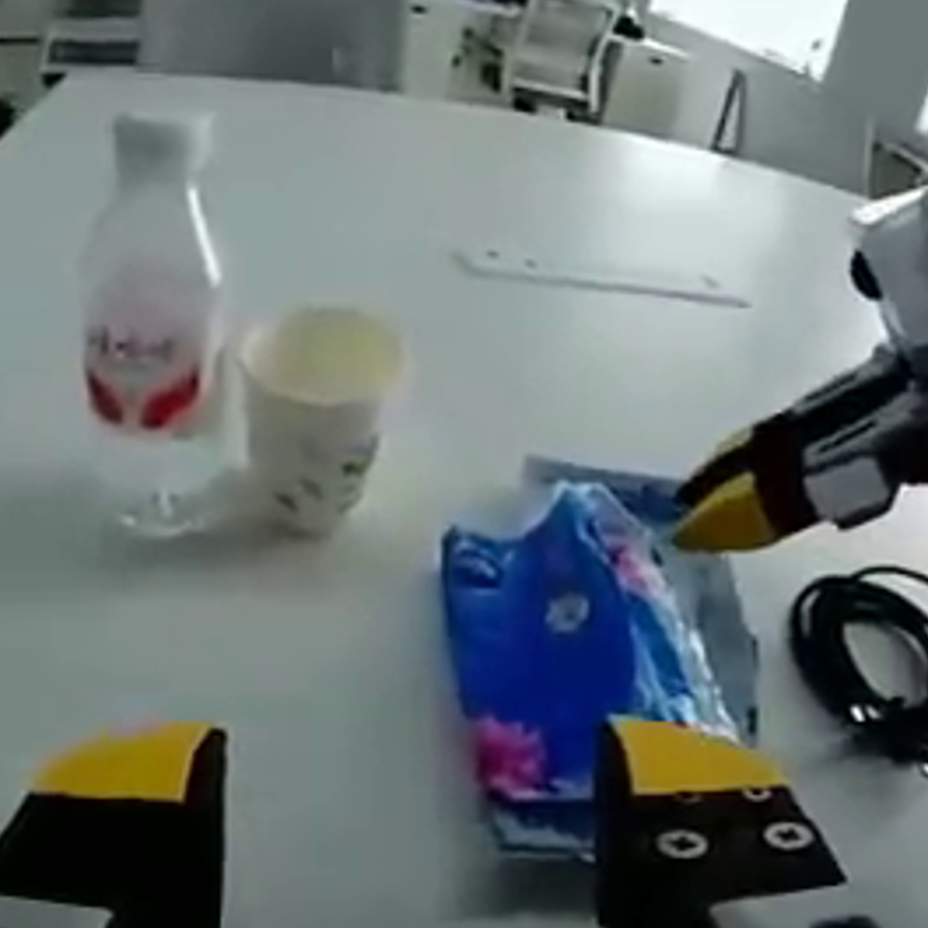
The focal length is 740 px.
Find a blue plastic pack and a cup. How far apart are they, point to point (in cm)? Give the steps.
Blue plastic pack: pixel (572, 632), depth ≈ 26.6 cm
Cup: pixel (323, 369), depth ≈ 30.6 cm
Gap across the image ≈ 14.0 cm
Depth gap = 30.6 - 26.6 = 4.0 cm
Straight-line distance = √(gap across the image² + depth gap²) = √(14.0² + 4.0²) = 14.6 cm
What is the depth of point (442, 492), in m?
0.36
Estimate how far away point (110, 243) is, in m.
0.23
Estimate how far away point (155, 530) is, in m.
0.30
